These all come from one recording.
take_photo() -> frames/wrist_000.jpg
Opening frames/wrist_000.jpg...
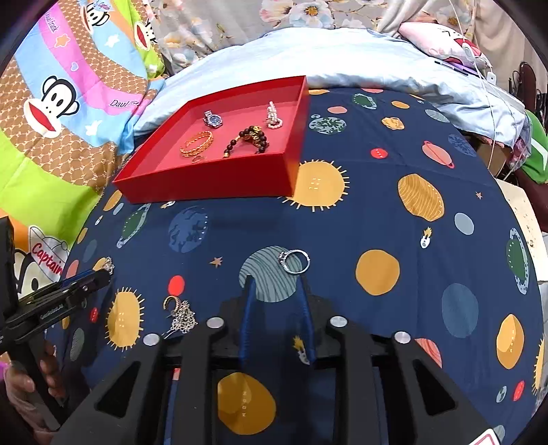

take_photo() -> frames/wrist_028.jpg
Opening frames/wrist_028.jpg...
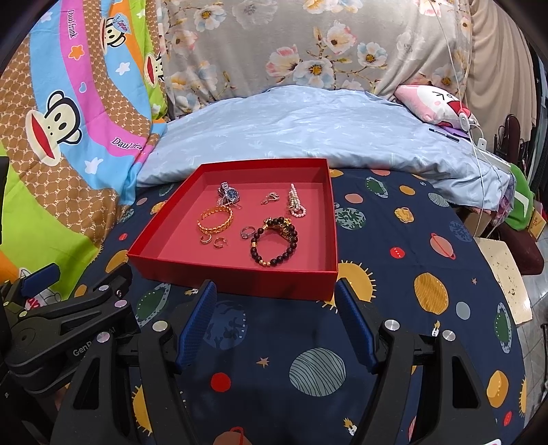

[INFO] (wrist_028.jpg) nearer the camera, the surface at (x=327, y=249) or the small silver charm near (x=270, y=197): the surface at (x=327, y=249)
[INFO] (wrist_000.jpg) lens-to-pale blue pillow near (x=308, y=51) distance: 48.9 centimeters
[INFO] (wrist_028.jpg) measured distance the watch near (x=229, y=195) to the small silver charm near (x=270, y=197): 7.0 centimeters
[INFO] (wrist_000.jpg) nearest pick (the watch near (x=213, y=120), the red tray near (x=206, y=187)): the red tray
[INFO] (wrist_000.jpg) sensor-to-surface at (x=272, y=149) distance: 24.5 centimeters
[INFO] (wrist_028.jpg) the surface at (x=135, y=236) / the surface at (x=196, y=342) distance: 32.5 centimeters
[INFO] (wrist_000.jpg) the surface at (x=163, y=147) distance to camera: 30.7 centimeters
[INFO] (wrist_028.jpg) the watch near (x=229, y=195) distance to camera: 34.9 centimeters
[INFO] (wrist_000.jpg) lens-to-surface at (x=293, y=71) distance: 35.1 centimeters
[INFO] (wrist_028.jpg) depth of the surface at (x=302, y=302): 20.7 centimeters
